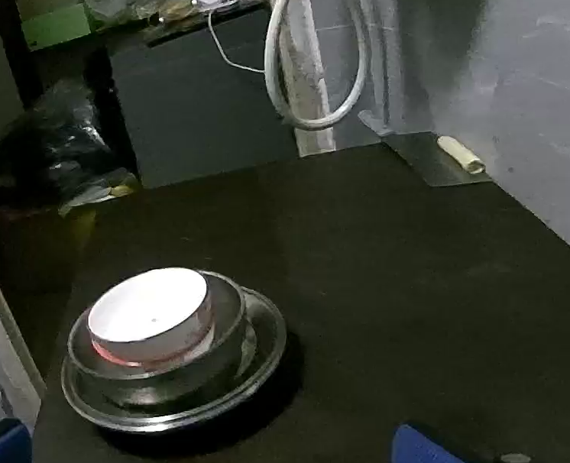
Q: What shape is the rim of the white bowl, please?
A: The rim of the white bowl is round.
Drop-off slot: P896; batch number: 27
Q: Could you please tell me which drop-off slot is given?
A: Slot P896
Q: Is the spot at pixel 351,182 less than 100cm from the camera? (yes/no)
A: yes
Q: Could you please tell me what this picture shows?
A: It shows a dark tabletop with a stack of dishes on it, next to a grey wall.
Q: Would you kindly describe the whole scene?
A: A white bowl sits inside metal dishes on a dark table. At the far end of the table, a flat dark sheet with a pale, roll-shaped object on it lies by a grey wall. A looped pale hose hangs beyond the table, and a dark plastic bag is on the left.
